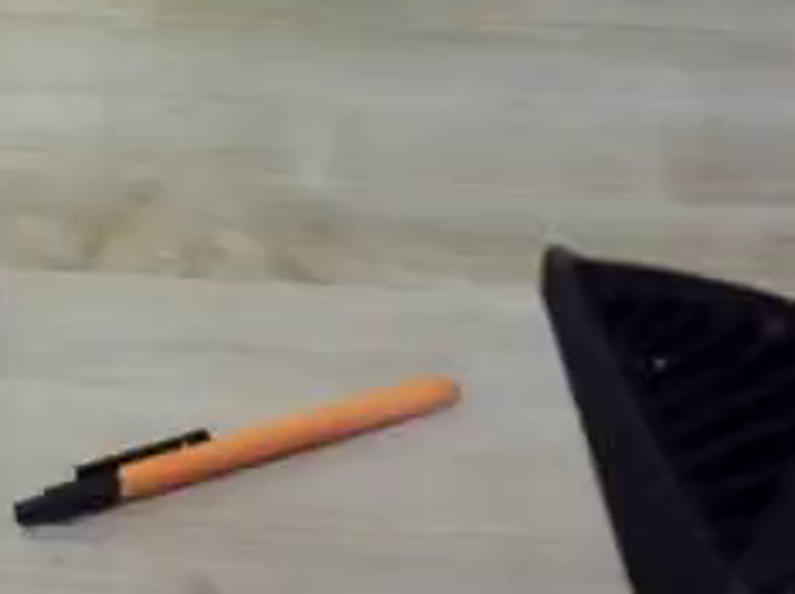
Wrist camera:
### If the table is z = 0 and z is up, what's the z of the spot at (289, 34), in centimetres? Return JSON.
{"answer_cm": 0.0}

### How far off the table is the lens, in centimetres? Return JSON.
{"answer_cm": 35.4}

